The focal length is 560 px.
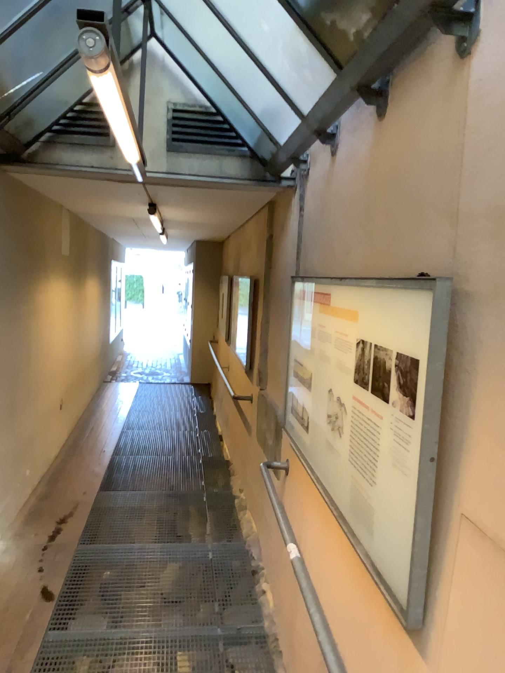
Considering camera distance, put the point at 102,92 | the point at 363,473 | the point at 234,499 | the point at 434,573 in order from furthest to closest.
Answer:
the point at 234,499
the point at 363,473
the point at 102,92
the point at 434,573

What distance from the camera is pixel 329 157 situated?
2.58 metres

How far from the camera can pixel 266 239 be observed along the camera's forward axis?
15.9 ft

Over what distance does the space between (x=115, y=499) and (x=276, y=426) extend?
5.44ft

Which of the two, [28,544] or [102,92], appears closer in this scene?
[102,92]

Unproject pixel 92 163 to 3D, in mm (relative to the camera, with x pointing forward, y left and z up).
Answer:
(3646, 1058, 1124)

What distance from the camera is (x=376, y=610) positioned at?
1.67 m

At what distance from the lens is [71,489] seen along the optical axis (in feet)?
15.6

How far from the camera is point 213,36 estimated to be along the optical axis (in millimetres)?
2740

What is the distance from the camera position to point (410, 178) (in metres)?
1.68

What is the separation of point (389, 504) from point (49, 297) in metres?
4.00

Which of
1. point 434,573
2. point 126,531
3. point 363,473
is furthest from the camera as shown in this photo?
point 126,531

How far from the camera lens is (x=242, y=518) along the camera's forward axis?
4496 millimetres

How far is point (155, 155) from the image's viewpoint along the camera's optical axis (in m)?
3.60

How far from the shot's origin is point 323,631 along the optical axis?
1756 millimetres

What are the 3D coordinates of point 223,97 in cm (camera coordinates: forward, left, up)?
(322, 17, 137)

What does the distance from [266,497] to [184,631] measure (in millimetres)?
1187

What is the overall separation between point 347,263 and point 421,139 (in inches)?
29.2

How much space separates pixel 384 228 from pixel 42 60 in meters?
1.92

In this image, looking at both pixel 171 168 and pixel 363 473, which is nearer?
pixel 363 473

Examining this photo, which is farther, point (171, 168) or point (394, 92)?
point (171, 168)

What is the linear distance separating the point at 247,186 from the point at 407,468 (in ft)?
8.95

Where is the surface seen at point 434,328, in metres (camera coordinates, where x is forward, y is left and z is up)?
(1.36, -0.44, 0.01)
